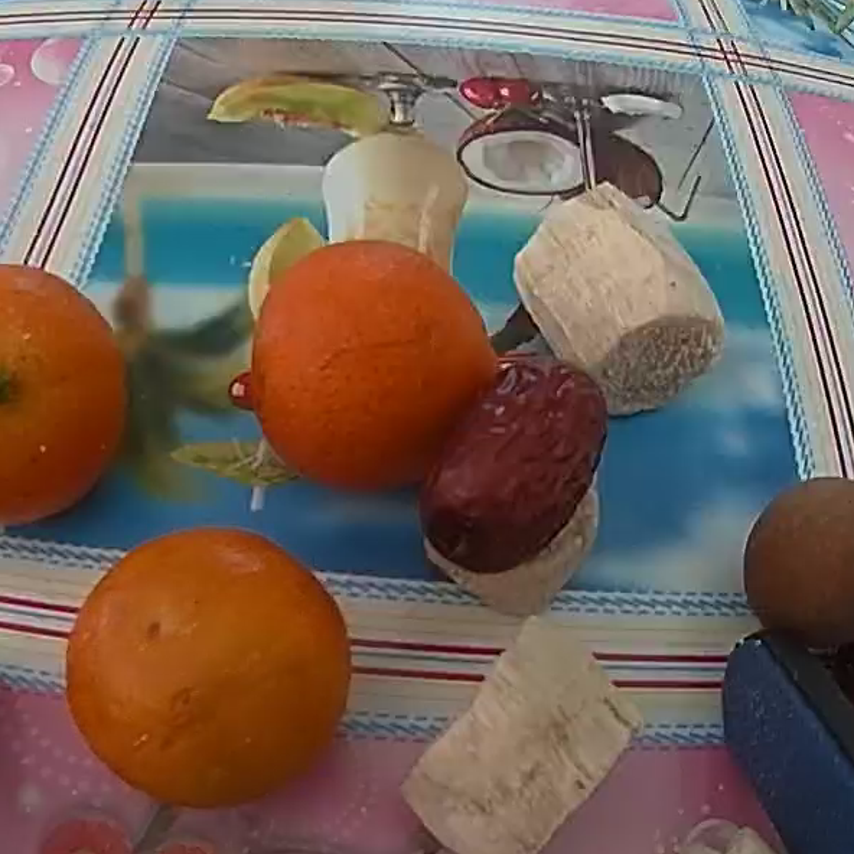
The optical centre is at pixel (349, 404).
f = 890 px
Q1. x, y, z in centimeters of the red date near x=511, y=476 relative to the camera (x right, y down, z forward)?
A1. [1.9, 1.0, 10.0]

